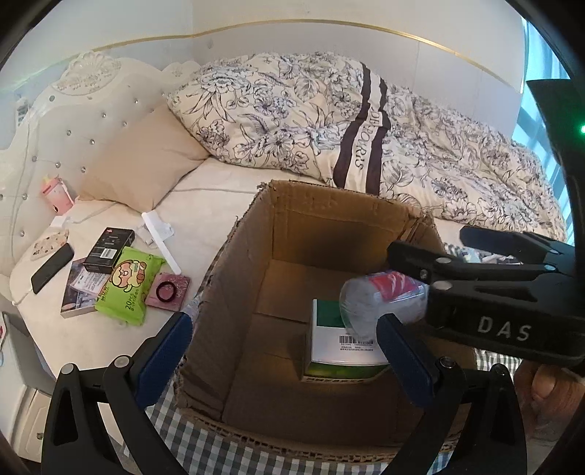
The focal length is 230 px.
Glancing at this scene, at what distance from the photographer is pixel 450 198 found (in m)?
0.45

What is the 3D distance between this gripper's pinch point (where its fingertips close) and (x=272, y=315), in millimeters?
180

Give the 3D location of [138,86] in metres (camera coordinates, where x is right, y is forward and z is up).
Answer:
(-0.668, 0.661, 0.755)

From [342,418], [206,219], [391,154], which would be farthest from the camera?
[391,154]

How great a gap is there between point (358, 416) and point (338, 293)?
0.18m

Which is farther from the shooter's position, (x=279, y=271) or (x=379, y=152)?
(x=379, y=152)

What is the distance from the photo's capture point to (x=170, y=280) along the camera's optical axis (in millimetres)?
344

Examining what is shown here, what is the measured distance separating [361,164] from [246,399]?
21.49 inches

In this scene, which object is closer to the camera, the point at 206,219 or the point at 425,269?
the point at 425,269

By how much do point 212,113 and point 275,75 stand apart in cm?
26.0

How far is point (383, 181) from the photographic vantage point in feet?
1.62

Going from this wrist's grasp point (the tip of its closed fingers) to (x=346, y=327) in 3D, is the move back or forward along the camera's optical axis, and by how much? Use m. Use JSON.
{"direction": "forward", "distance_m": 0.075}

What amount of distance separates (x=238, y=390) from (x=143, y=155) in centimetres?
63.2

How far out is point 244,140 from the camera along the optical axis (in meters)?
0.59

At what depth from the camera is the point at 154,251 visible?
0.39m

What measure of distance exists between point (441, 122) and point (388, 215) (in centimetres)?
73.0

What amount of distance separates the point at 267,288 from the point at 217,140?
1.638 feet

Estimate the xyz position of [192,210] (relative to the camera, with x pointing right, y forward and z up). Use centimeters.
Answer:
(-20.8, 48.2, 9.3)

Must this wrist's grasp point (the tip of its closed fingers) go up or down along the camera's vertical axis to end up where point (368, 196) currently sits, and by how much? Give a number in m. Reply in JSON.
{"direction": "up", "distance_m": 0.103}

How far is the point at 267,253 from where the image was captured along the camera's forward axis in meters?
0.33

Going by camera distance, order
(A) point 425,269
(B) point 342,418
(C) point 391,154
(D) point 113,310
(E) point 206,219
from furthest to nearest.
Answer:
(C) point 391,154
(E) point 206,219
(D) point 113,310
(B) point 342,418
(A) point 425,269

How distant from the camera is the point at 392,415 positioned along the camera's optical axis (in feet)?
0.66

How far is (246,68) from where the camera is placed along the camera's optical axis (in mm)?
587

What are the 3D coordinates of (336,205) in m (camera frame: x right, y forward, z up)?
(0.067, 0.276, 0.057)

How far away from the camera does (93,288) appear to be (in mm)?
301

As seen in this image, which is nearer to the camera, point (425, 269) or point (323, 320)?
point (425, 269)

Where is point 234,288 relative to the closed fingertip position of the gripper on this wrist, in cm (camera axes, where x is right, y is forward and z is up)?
(-4.7, 8.2, -0.2)
